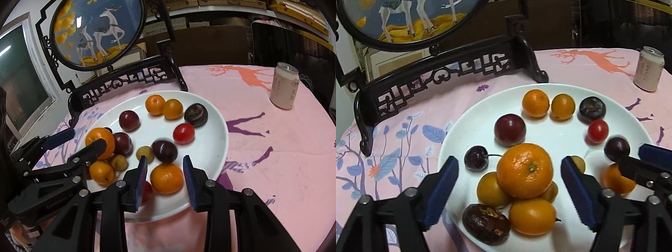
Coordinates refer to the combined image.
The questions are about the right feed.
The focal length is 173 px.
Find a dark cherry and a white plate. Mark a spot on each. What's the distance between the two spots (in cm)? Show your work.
Dark cherry: pixel (476, 158), depth ≈ 17.9 cm
White plate: pixel (463, 128), depth ≈ 22.3 cm
Offset across the image ≈ 3.7 cm
Depth offset = 22.3 - 17.9 = 4.4 cm
Straight-line distance = √(offset across the image² + depth offset²) = √(3.7² + 4.4²) = 5.7 cm
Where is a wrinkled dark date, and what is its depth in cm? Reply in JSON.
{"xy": [485, 224], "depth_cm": 10.7}
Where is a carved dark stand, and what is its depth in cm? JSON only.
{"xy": [441, 77], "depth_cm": 31.4}
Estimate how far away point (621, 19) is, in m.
0.800
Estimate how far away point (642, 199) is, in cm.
11.7
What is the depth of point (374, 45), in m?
0.207
